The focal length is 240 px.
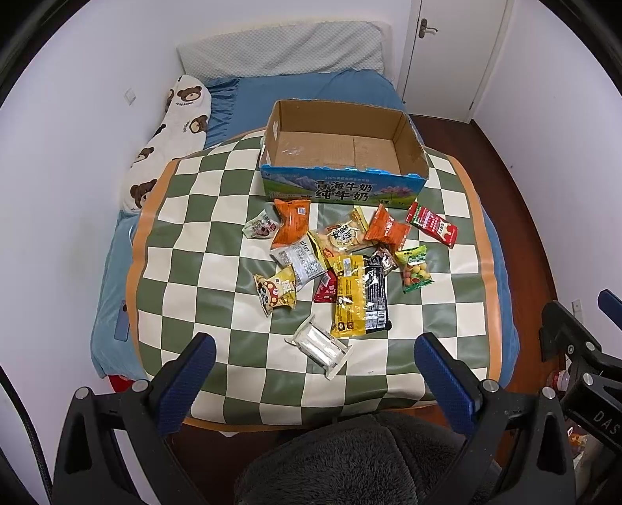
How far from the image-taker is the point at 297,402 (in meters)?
0.33

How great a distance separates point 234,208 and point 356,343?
1.056 ft

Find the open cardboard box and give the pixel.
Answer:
(344, 189)

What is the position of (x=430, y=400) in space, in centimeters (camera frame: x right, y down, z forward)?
(20.5, 25.2, 32.1)

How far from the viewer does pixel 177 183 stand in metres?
0.47

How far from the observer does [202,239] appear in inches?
16.36

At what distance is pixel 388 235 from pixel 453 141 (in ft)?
6.24

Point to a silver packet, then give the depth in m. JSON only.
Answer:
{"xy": [298, 262], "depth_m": 0.401}

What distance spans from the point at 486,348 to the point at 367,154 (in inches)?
18.54

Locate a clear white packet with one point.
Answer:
[319, 347]

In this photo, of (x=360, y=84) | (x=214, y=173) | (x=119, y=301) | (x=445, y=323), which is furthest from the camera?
(x=360, y=84)

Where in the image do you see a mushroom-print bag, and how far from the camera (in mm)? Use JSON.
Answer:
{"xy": [275, 292], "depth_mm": 384}

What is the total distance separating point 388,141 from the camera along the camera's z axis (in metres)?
0.51

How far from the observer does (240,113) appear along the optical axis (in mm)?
1162

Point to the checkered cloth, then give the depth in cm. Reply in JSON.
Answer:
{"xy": [202, 241], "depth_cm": 41.5}

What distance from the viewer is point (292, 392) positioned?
334mm

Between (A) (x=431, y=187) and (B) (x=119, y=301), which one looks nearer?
(A) (x=431, y=187)

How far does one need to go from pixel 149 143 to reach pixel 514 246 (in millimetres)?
2320

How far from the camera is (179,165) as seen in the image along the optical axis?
0.49m

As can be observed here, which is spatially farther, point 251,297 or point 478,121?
point 478,121

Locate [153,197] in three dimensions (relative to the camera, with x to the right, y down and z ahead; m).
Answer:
(-0.356, -0.127, 0.454)

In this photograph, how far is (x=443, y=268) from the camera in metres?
0.41

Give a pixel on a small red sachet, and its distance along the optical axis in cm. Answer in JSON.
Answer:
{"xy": [326, 288], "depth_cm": 39.4}
